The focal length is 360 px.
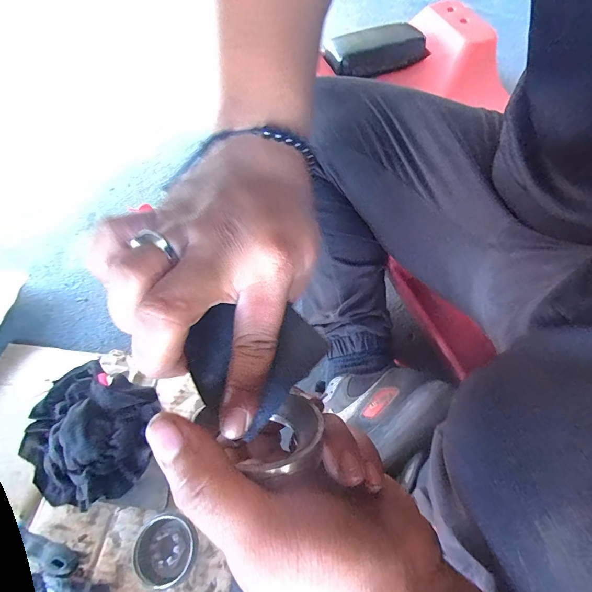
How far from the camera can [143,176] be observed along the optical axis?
0.754m

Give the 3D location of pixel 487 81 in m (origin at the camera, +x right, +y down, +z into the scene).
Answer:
(0.394, -0.441, 0.739)

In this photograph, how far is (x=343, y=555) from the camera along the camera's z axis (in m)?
0.124

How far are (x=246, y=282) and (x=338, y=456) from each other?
3.58 inches

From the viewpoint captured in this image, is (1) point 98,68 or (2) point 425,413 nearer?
(2) point 425,413

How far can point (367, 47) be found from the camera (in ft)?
2.487

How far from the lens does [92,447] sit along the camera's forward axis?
1.558 feet

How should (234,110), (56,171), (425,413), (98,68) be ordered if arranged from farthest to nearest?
(56,171) → (98,68) → (425,413) → (234,110)

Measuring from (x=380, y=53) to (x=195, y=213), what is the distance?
2.601 ft

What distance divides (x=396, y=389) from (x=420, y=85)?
69.0cm

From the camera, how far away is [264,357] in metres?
0.176

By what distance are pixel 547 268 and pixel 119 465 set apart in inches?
21.07

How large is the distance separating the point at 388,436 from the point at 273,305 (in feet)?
0.989

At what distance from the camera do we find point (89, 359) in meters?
0.567

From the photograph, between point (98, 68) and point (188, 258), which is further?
point (98, 68)

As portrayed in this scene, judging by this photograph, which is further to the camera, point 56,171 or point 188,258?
point 56,171

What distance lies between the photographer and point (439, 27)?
0.784 metres

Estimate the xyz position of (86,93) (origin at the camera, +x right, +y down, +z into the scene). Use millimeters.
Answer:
(-351, -339, 603)

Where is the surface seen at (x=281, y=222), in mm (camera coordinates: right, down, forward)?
(-7, -37, 179)

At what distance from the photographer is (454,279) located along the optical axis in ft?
1.352

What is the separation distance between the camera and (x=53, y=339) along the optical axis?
590mm

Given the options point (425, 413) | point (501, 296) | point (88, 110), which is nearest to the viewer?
point (501, 296)

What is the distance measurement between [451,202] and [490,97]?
0.520m
